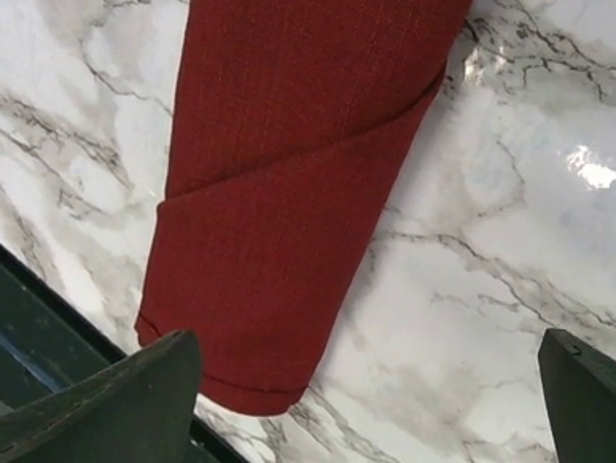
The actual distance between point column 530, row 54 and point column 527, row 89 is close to 1.1 cm.
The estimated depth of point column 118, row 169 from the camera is 30.6 cm.
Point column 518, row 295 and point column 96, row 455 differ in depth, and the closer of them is point column 96, row 455.
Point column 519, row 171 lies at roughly 20.2 cm from the camera.
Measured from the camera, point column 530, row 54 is 18.6 cm away.
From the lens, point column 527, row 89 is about 19.1 cm away.
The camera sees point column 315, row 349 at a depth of 27.1 cm.
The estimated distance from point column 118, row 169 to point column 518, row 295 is 19.1 cm.
